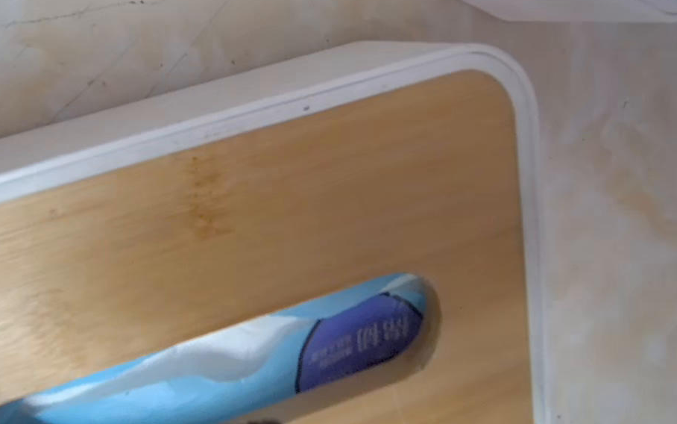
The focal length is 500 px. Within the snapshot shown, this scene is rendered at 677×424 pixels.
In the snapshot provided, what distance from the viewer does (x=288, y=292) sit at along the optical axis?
0.117 m

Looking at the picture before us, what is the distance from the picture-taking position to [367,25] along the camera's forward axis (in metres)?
0.169

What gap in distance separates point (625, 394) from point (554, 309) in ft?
0.217

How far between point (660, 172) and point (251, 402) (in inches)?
7.64

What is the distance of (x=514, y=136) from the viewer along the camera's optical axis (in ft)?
0.415

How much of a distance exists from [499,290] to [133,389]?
0.094 meters

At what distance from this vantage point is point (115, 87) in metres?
0.144

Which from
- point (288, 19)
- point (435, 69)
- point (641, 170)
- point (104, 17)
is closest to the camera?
point (435, 69)

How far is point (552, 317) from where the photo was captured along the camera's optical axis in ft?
0.786

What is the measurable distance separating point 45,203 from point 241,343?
0.058 meters

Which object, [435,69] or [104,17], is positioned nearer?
[435,69]

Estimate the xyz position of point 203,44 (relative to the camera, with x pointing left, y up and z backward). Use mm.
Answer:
(43, 49, -150)

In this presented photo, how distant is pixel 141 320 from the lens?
10.5cm

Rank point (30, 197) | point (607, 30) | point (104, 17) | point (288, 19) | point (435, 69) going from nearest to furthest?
point (30, 197), point (435, 69), point (104, 17), point (288, 19), point (607, 30)

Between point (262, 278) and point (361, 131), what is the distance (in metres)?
0.038

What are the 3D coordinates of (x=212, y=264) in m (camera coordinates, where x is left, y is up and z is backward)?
(0.028, -0.011, -0.108)

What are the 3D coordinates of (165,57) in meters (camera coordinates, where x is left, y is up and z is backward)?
(0.054, 0.045, -0.147)

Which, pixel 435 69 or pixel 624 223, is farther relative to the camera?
pixel 624 223

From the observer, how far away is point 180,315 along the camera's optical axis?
4.27 inches

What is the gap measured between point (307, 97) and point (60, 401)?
0.293ft

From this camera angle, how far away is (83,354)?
0.336ft

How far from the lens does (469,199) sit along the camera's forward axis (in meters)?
0.127

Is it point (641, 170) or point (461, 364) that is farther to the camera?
point (641, 170)
